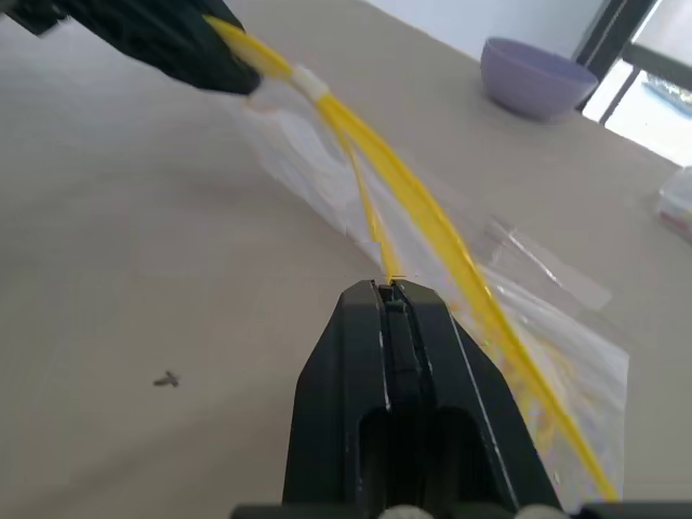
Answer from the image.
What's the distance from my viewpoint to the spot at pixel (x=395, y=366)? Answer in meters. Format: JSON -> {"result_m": 0.067}
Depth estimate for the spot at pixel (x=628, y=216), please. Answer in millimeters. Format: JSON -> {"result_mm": 366}
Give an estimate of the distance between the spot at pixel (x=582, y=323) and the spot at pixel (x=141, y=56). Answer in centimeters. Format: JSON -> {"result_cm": 24.4}
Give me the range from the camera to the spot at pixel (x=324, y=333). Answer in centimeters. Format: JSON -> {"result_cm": 7.4}
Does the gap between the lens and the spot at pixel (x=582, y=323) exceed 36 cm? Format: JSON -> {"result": false}
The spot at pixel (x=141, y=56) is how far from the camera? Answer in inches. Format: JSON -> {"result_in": 6.0}
